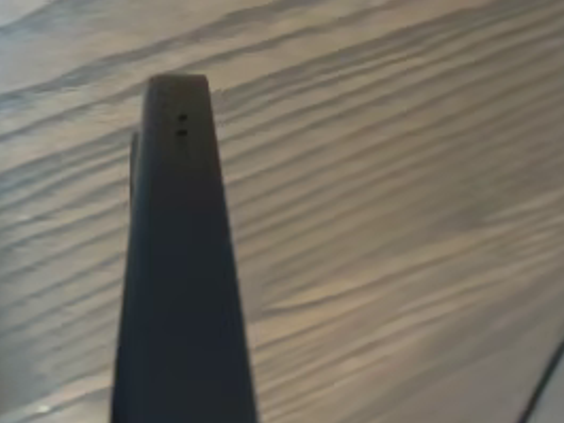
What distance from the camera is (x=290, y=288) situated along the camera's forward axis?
0.253 meters

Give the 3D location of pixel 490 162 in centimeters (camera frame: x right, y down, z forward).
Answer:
(9.3, -2.2, 33.1)

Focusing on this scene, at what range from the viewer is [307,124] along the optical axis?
9.23 inches

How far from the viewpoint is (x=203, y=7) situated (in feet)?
0.626

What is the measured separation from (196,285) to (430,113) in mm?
221

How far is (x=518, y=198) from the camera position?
36.2 centimetres

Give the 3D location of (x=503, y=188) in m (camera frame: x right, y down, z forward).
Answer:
(0.104, -0.011, 0.347)

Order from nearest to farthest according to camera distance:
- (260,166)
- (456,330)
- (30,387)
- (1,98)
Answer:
(1,98)
(30,387)
(260,166)
(456,330)

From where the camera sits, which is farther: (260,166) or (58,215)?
(260,166)

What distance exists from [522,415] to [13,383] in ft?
1.223

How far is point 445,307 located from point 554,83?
4.66 inches

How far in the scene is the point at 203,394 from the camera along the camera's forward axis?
67 millimetres

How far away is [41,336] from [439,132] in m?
0.182

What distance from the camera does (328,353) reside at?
0.284 metres

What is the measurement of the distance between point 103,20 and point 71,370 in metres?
0.097

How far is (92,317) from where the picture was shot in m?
0.192

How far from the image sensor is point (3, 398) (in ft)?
0.583

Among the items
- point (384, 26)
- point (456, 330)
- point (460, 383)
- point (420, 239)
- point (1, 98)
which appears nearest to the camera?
point (1, 98)

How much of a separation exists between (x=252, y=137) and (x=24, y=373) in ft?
0.322

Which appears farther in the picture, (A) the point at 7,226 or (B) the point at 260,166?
(B) the point at 260,166

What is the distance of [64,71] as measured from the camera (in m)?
0.166

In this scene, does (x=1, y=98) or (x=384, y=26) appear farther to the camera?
(x=384, y=26)

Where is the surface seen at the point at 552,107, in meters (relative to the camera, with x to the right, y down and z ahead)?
(0.129, -0.050, 0.357)
